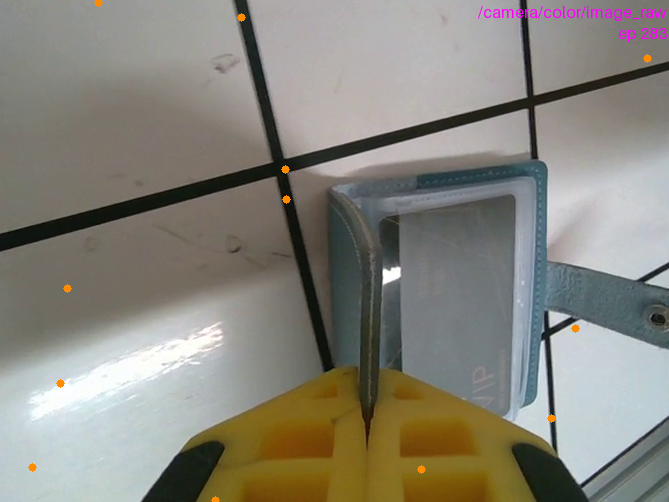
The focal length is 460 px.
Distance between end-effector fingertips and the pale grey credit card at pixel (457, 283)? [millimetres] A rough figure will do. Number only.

68

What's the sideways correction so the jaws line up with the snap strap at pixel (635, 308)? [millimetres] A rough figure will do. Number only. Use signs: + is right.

95

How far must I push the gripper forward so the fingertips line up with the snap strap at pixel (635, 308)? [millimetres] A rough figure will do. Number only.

60

